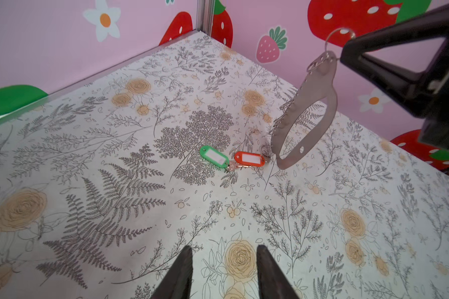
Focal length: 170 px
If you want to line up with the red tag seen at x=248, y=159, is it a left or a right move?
right
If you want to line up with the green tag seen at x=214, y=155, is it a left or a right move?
left
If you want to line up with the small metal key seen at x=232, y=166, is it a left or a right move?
right
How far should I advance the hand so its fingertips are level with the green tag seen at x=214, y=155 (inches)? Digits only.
6.6
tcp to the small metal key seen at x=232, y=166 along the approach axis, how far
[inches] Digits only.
6.4
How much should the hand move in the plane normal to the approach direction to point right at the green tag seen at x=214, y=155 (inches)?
0.6 left and 1.0 down
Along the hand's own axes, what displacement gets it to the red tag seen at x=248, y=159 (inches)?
1.5 right, 1.2 down and 6.6 forward
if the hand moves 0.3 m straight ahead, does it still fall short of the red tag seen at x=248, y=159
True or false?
false
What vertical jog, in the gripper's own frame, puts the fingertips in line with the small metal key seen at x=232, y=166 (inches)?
1.5 down
